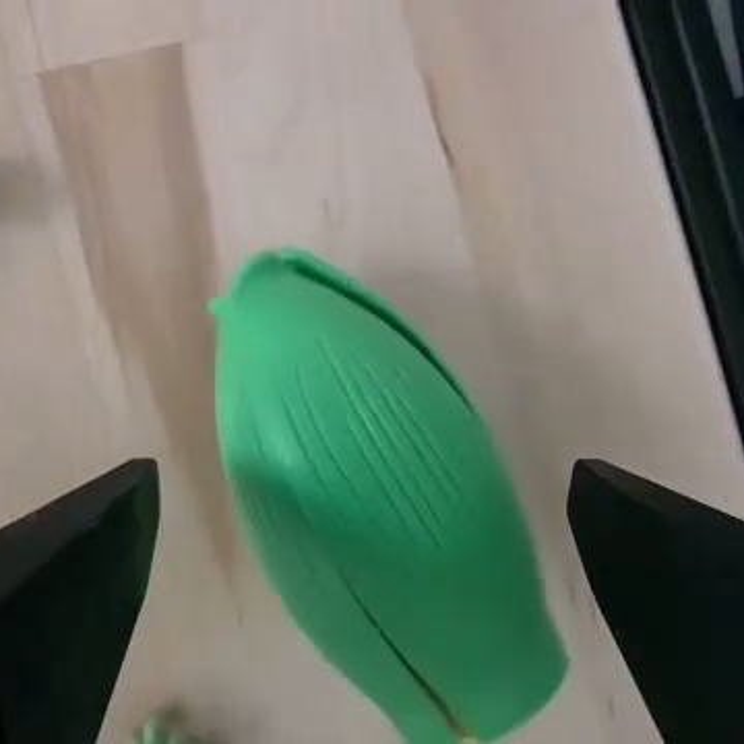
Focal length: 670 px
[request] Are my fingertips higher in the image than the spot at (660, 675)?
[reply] Yes.
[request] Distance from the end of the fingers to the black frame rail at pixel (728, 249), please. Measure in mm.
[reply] 117 millimetres.
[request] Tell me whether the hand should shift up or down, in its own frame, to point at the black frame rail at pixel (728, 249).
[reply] Up.
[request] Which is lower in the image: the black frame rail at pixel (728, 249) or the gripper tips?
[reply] The gripper tips.
